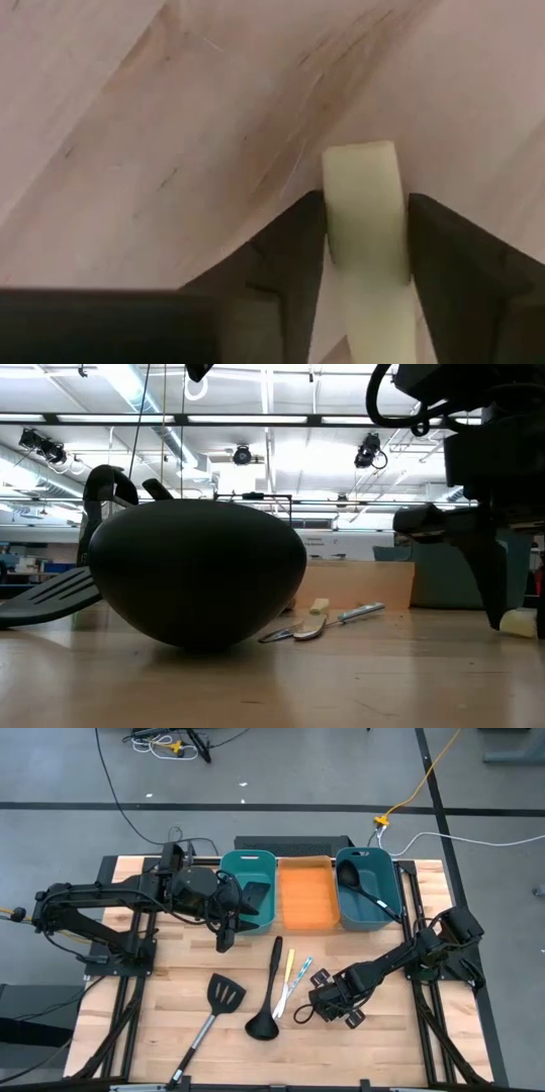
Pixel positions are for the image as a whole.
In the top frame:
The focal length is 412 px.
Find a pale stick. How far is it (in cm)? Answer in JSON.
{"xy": [367, 213], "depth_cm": 9.7}
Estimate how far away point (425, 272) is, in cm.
9.0
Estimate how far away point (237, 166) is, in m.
0.10
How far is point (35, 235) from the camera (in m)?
0.11
